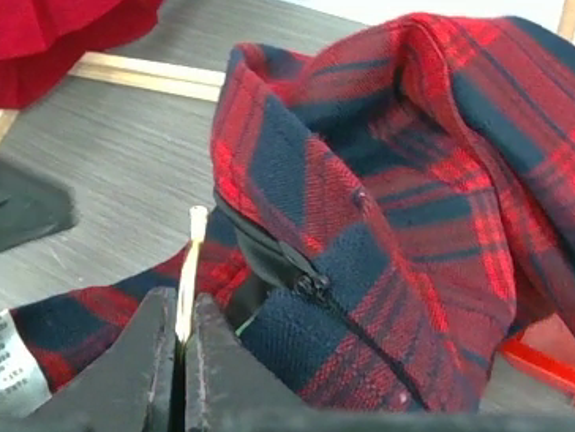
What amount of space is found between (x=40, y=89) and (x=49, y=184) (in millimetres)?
513

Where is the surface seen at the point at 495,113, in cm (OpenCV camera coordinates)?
(6.7, -3.4, 23.5)

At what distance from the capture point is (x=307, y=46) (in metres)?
0.798

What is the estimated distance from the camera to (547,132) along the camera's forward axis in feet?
0.775

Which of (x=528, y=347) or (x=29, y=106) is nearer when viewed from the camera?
(x=528, y=347)

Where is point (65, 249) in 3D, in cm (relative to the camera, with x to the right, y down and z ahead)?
(-24.3, 3.6, 72.2)

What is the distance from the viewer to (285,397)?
0.086 metres

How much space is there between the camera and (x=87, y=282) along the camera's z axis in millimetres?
698

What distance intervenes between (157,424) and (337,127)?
17.2cm

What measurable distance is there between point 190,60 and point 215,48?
0.111 feet

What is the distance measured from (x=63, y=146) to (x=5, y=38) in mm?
176

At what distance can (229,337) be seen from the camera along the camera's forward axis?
0.362ft

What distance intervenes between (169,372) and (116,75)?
767 mm

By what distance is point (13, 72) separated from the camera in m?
0.742

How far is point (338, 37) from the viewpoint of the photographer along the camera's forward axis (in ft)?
2.613

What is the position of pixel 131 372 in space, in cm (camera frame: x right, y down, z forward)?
(-2.1, 2.1, 9.2)

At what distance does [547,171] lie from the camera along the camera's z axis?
0.770 feet

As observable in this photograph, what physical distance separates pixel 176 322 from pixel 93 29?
725 millimetres

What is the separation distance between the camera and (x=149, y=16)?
2.696 ft
